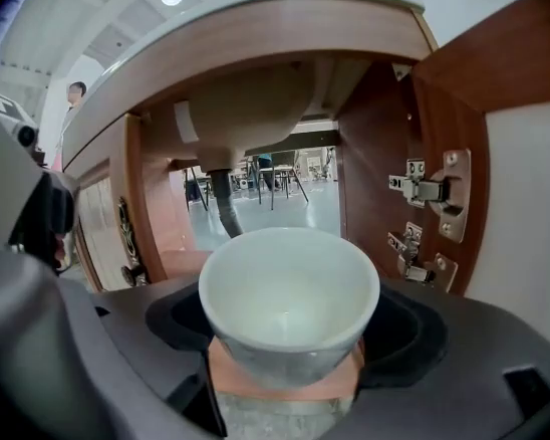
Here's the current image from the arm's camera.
Between the spot at pixel 374,245 and the open cabinet near 408,120, what's closest to the camera?

the open cabinet near 408,120

Distance of the open cabinet near 408,120 relative to the spot at pixel 374,245?

21.0 cm

which is nearer, the spot at pixel 176,214 or the spot at pixel 362,99

the spot at pixel 362,99

From the camera's point of view, is the spot at pixel 386,170 more than 10 cm away? (Y/N)

Y

At what distance from the camera does the spot at pixel 210,167 appear?

25.6 cm

I'd like the distance from the camera to the spot at pixel 387,94.

11.6 cm

Estimate the camera's range to the spot at pixel 357,210.

31.1 cm

